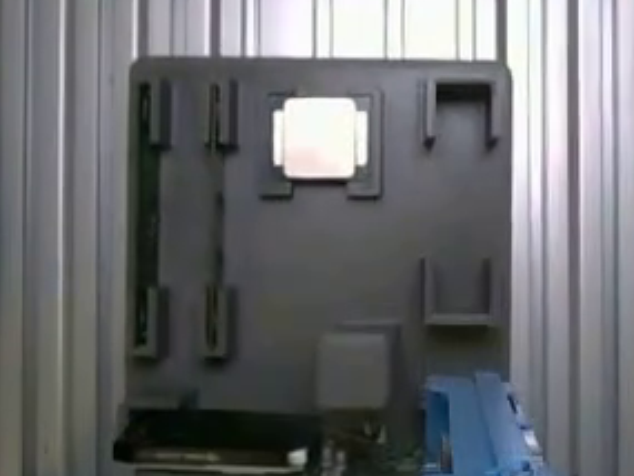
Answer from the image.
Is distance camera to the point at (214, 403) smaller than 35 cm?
no

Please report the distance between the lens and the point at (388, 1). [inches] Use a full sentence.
The distance between the lens and the point at (388, 1) is 18.9 in.

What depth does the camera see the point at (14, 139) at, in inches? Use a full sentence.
The z-distance from the camera to the point at (14, 139) is 19.6 in.

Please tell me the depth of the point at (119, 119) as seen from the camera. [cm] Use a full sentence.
The point at (119, 119) has a depth from the camera of 49.0 cm.

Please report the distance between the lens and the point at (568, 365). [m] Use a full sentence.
The point at (568, 365) sits 0.462 m from the camera.

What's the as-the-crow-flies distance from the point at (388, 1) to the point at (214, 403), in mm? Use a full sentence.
The vector from the point at (388, 1) to the point at (214, 403) has a length of 236 mm.

